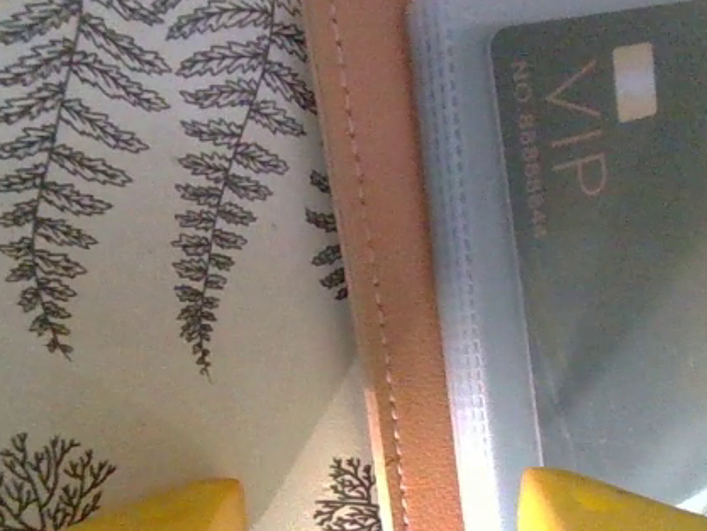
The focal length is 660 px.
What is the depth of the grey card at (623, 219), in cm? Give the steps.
True size ~ 7.4 cm
Endpoints: (601, 16), (652, 475)
Size in pixels = sqrt((652 - 601)**2 + (475 - 16)**2) = 462 px
Depth = focal length * true size / size in pixels = 660 * 7.4 / 462 = 10.6 cm
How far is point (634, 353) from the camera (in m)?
0.11
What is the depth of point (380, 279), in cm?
9.2
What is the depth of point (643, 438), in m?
0.11
